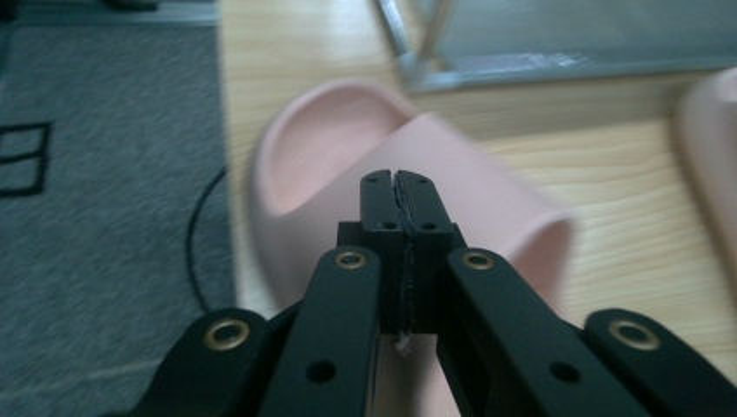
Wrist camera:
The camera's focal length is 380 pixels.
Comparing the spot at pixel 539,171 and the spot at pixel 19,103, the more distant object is the spot at pixel 19,103.
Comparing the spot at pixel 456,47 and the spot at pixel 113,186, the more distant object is the spot at pixel 113,186.
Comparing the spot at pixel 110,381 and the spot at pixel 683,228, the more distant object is the spot at pixel 110,381.
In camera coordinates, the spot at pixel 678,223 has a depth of 231mm.
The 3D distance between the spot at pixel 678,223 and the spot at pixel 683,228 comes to 4mm.
